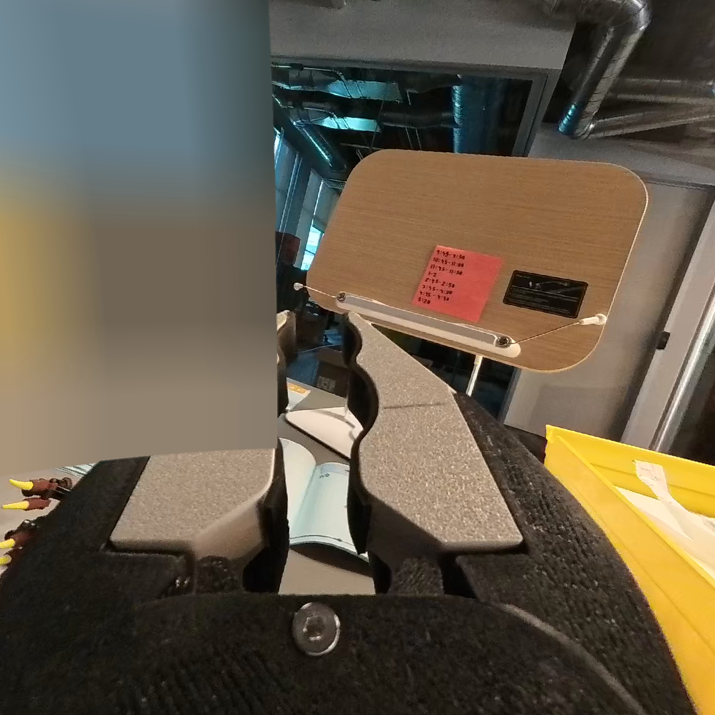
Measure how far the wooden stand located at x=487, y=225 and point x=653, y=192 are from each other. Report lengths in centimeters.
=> I get 411.7 centimeters.
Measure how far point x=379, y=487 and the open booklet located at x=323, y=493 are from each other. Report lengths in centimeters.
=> I get 27.5 centimeters.
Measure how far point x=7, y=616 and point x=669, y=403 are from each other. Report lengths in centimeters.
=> I get 448.0 centimeters.
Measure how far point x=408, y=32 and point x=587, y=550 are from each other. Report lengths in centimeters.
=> I get 340.2 centimeters.
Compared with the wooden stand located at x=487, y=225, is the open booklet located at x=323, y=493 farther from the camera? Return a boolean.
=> false
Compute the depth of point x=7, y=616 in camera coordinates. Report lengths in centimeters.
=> It's about 5.1 centimeters away.
